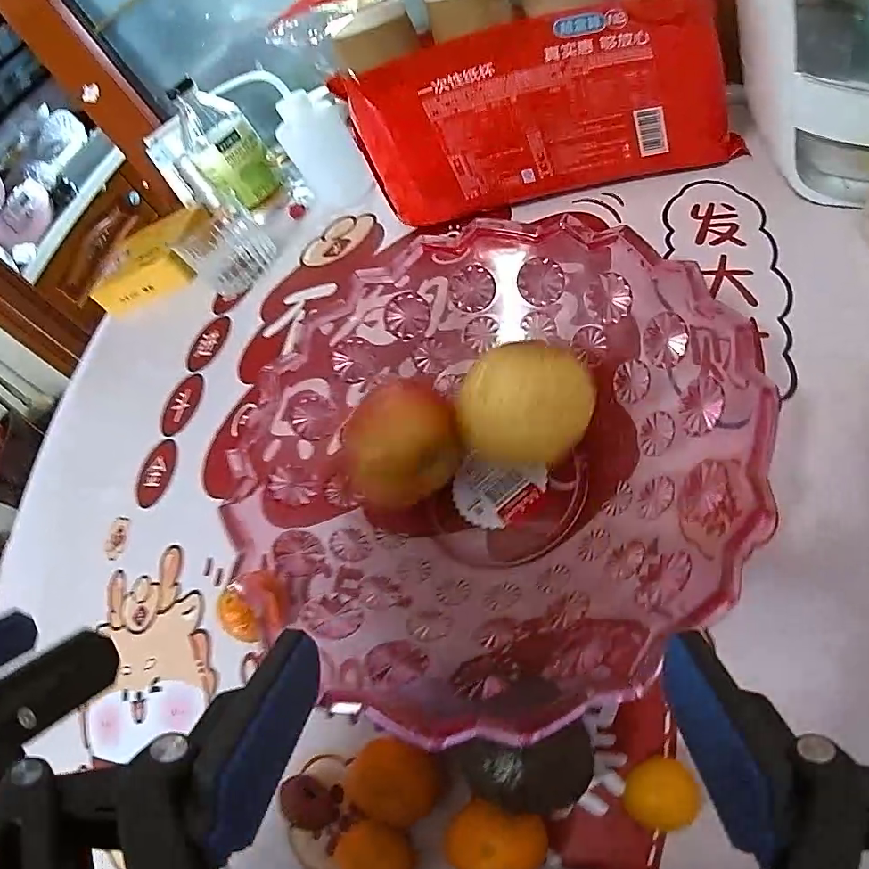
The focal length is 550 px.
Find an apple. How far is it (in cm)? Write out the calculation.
Pixel: (401, 434)
Endpoints: (389, 382), (414, 503)
Span in the image = √((414 - 389)² + (503 - 382)²) = 124 px
True span ≈ 6.4 cm
Distance = focal length · true span / span in the image = 550 · 6.4 / 124 = 28.4 cm
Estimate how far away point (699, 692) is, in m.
0.094
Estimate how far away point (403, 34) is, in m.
0.268
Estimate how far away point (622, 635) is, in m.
0.203
